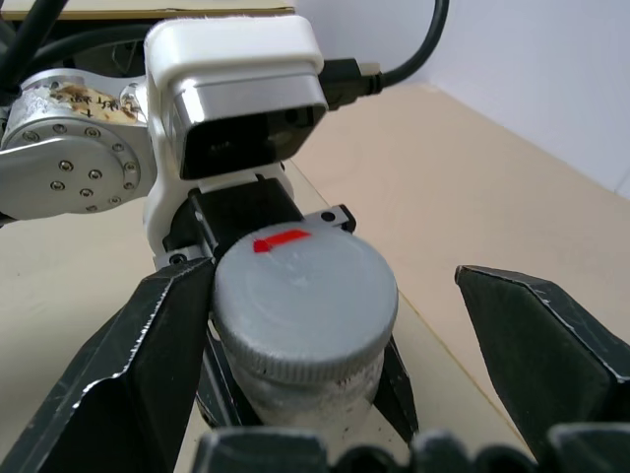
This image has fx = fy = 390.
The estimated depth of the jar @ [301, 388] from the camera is 0.087 metres.
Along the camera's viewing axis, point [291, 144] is 0.130 metres out.
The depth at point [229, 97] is 0.096 metres.
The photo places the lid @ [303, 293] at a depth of 0.096 metres.
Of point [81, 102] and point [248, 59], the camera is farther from point [81, 102].
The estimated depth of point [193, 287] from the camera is 0.085 metres.
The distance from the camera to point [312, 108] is 0.107 metres.
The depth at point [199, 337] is 0.087 metres.
